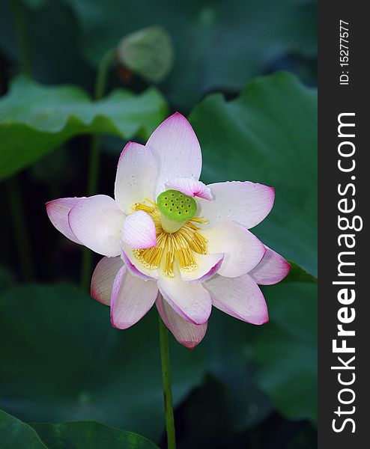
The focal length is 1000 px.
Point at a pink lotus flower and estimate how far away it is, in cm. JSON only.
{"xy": [174, 239], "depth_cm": 79.1}
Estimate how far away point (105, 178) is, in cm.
175.9
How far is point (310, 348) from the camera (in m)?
1.268
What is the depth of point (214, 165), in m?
1.029
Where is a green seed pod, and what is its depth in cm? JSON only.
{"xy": [147, 53], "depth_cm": 144.8}
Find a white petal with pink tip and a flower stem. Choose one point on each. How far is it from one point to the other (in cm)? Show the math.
White petal with pink tip: pixel (175, 150), depth: about 79.9 cm
Flower stem: pixel (94, 157), depth: about 144.8 cm
Gap across the image: about 12.9 cm
Depth gap = 144.8 - 79.9 = 64.9 cm
Distance = sqrt(gap across the image^2 + depth gap^2) = sqrt(12.9^2 + 64.9^2) = 66.2 cm
